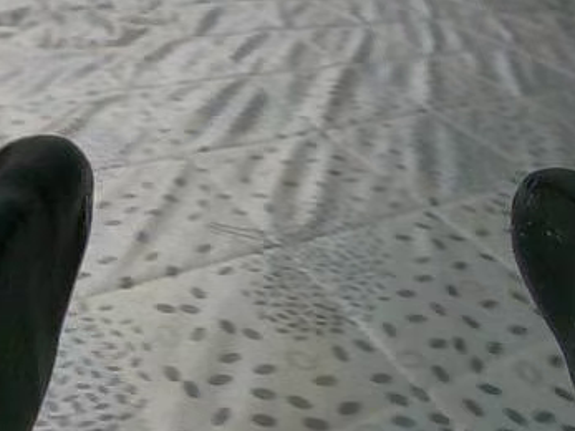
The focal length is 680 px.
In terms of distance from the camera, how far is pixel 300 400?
0.856ft

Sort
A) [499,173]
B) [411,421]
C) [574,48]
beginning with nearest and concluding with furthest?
[411,421] < [499,173] < [574,48]

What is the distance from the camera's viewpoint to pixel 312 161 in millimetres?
418

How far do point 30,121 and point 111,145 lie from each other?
0.201 feet

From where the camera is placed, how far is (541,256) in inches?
3.81

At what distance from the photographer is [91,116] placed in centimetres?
43.6

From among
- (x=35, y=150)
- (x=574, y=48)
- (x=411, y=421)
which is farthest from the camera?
(x=574, y=48)

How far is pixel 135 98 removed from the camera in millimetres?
467

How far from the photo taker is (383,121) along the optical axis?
480mm

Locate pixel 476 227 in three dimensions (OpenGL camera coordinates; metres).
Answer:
(0.104, -0.006, -0.376)

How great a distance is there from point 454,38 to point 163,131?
0.360 meters

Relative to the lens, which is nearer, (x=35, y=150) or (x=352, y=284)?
(x=35, y=150)

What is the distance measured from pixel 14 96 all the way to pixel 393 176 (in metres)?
0.262

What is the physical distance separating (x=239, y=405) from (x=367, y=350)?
0.061m

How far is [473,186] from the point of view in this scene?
0.416m

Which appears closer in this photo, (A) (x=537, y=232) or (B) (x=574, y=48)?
(A) (x=537, y=232)

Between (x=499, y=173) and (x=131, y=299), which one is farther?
(x=499, y=173)

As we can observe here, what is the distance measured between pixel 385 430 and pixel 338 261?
0.099 meters

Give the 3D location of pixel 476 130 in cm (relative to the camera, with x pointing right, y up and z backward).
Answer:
(13.6, 6.2, -48.6)

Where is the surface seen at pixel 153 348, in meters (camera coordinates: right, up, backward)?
(-0.054, -0.052, -0.273)

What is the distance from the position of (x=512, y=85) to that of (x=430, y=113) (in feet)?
0.387

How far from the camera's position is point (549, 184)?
3.77 inches

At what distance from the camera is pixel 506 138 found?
1.577 feet
